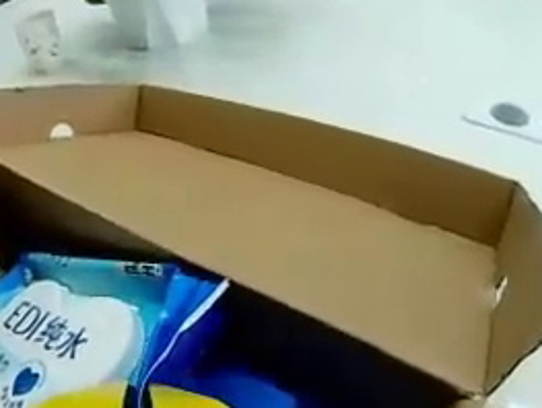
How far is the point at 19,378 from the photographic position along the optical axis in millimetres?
131

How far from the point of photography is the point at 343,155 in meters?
0.27

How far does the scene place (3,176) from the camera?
0.21m

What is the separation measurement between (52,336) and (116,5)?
53.6 cm

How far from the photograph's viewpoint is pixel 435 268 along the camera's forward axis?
0.19 m

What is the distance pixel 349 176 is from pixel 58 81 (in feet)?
1.49

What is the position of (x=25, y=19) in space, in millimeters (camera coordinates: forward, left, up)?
(546, 361, 289)

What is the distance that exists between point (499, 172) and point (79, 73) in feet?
1.73

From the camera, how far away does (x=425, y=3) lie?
629 mm

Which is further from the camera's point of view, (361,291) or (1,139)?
(1,139)

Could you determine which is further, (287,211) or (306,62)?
(306,62)

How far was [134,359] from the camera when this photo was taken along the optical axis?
13.5 centimetres

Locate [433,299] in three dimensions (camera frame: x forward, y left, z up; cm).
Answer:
(15.4, -6.3, -3.5)

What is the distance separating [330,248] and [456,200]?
104mm

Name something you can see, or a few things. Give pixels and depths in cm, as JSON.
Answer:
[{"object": "blue pack", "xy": [46, 341], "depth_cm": 13.9}]

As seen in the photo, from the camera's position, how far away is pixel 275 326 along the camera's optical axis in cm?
13.9

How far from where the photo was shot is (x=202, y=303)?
136 mm

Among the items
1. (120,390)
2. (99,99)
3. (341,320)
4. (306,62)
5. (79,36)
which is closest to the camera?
(120,390)
